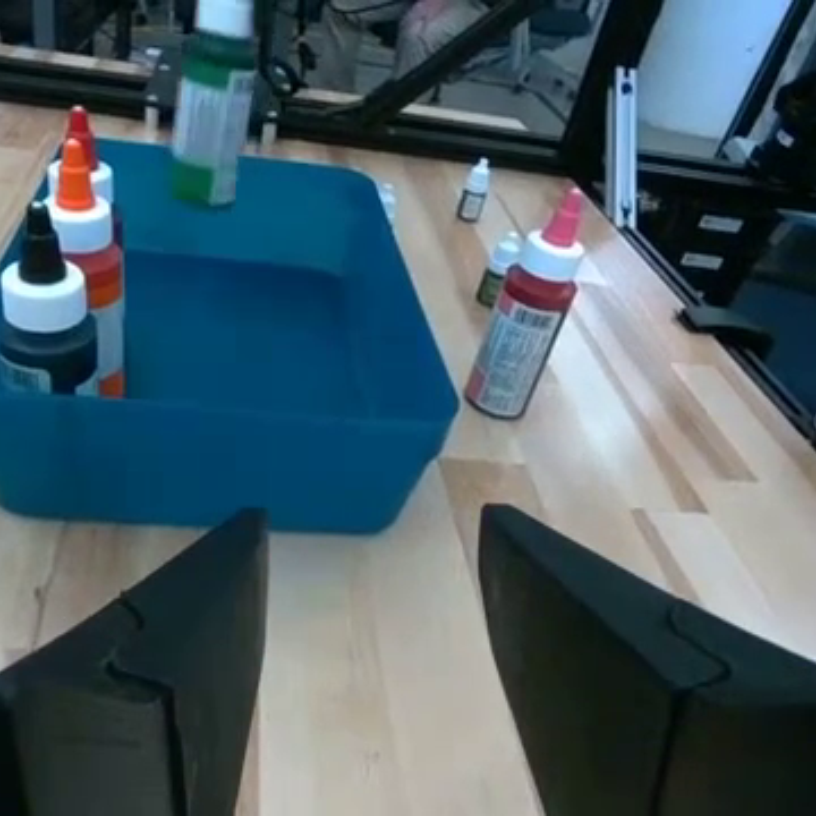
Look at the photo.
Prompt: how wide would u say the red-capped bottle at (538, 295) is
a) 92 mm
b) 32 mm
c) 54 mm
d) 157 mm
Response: b)

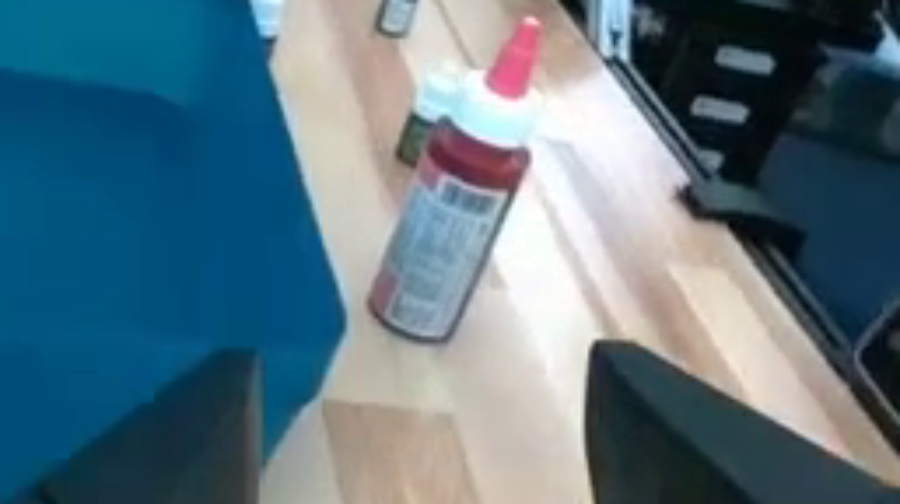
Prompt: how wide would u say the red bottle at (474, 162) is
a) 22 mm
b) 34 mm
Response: b)

